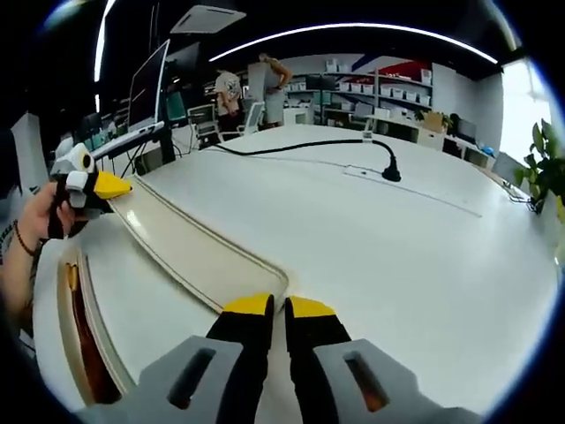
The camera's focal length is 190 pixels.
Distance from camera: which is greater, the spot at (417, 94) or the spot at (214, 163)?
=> the spot at (417, 94)
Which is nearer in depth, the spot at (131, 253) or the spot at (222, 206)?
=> the spot at (131, 253)
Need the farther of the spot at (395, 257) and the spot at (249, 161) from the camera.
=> the spot at (249, 161)
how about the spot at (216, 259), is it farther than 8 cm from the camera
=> yes
